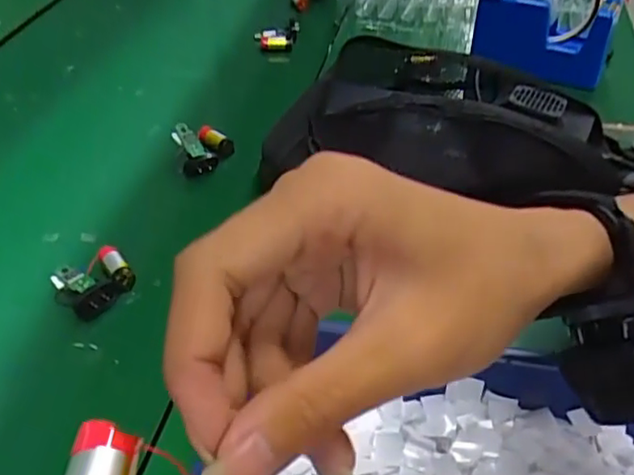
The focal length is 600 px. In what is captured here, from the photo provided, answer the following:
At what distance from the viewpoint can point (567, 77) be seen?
2.039 feet

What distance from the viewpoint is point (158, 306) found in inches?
16.73

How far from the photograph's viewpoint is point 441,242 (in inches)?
6.37

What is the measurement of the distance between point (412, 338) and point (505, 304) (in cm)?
3.3

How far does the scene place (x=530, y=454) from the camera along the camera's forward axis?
0.320m

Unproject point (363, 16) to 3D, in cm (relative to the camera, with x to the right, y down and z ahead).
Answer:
(5.7, -27.3, 73.7)

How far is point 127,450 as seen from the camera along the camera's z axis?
0.464 ft

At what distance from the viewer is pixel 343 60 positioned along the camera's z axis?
52.5cm

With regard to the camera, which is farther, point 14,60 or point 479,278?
point 14,60

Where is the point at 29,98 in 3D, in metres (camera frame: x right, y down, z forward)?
(-0.319, -0.154, 0.651)

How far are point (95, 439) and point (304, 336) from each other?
0.077 metres

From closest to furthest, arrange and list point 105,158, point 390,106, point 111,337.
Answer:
point 111,337 → point 390,106 → point 105,158

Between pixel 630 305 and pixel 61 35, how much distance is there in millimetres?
662

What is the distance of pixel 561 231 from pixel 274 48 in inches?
22.20

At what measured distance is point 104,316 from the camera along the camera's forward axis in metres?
0.411

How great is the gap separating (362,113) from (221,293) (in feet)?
1.169

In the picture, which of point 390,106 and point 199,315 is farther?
point 390,106

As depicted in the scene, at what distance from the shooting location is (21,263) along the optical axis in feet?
1.485

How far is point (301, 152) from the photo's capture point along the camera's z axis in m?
0.483

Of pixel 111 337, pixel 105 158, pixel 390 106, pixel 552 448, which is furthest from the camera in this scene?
pixel 105 158

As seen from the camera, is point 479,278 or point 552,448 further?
point 552,448

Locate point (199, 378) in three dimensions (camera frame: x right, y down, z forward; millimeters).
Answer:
(-28, 34, 143)

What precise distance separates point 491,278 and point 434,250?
2.1 centimetres
